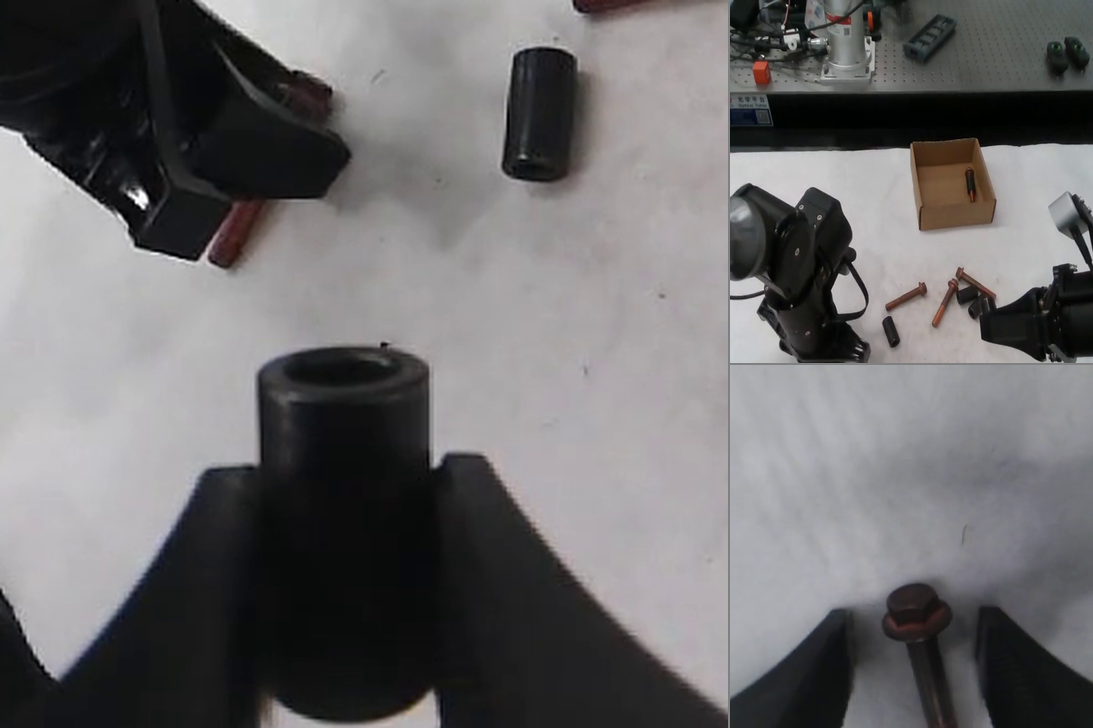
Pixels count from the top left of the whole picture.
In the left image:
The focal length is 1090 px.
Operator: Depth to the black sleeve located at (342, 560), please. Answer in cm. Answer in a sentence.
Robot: Looking through the camera, the black sleeve located at (342, 560) is about 10 cm away.
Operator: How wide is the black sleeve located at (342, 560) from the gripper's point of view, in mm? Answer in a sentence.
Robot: The real width of the black sleeve located at (342, 560) is roughly 17 mm.
